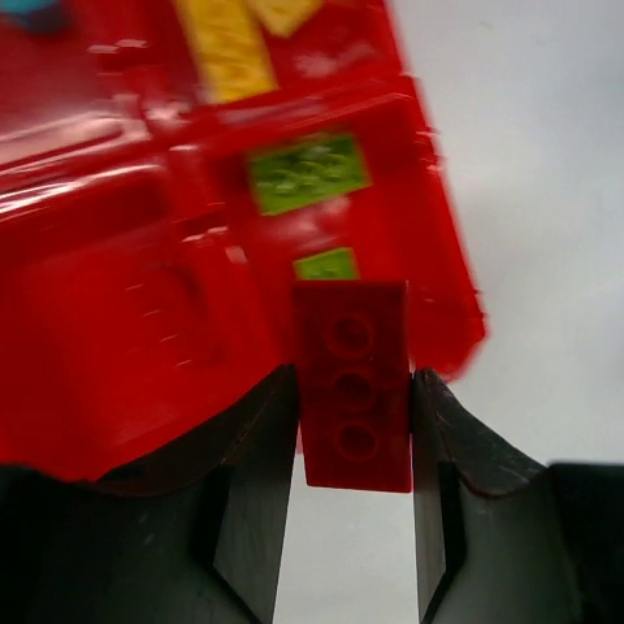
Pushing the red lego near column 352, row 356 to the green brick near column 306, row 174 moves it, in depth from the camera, farther
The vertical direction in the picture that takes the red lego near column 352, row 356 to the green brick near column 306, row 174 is up.
